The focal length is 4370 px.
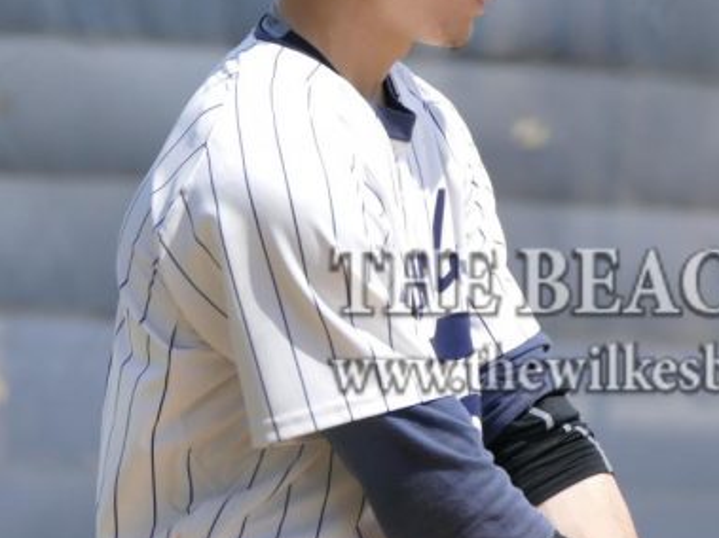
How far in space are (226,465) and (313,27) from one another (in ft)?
1.24

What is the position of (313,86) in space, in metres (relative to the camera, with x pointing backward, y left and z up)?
(-3.32, 0.03, 0.14)

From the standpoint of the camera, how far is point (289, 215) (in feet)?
10.3

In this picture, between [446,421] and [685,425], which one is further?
[685,425]

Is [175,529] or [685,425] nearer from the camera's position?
[175,529]

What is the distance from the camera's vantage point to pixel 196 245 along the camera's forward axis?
127 inches

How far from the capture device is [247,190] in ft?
10.4

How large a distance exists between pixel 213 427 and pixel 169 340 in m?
0.07

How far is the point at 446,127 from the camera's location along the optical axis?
3.79 meters

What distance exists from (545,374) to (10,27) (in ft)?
43.1

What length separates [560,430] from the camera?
383 cm

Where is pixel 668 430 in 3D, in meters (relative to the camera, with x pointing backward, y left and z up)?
(-16.49, -1.17, -0.61)

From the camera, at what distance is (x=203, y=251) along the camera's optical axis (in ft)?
10.6

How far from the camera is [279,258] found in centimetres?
315

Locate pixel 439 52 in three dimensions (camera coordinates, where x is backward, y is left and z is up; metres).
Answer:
(-16.66, -0.30, 0.83)

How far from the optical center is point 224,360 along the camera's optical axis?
3.29m

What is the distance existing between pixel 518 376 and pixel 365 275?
619 mm

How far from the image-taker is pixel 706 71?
17.4 meters

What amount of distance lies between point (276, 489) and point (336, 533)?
6cm

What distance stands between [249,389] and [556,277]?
2399 millimetres
